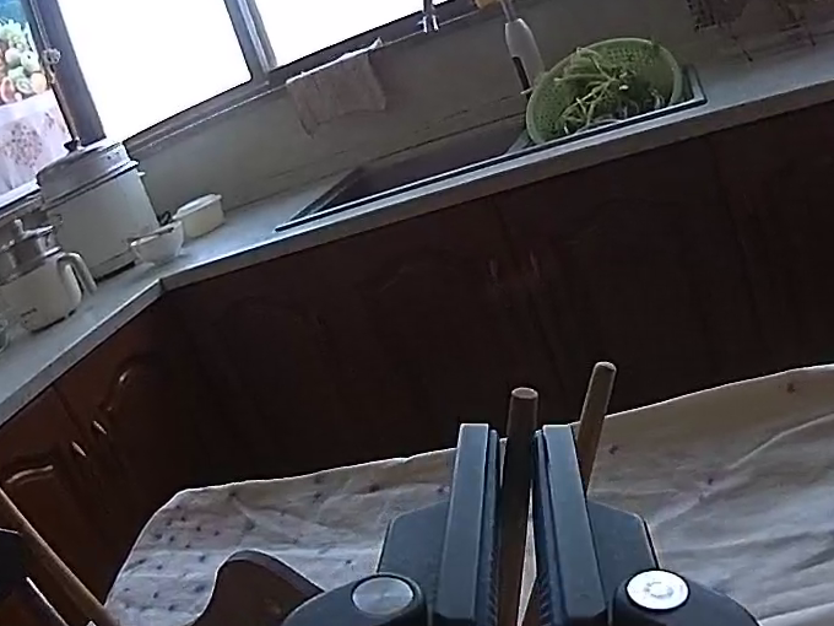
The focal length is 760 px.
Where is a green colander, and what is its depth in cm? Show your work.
Position in the image: (608, 81)
Edges: (528, 106), (677, 62)
Span in pixels = sqrt((677 - 528)^2 + (106 - 62)^2) = 155 px
Actual span ≈ 29.8 cm
Distance from the camera = focal length * actual span / span in pixels = 760 * 29.8 / 155 = 146.1 cm
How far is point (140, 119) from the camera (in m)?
2.122
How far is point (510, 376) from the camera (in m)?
1.319
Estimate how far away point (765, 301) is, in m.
1.178
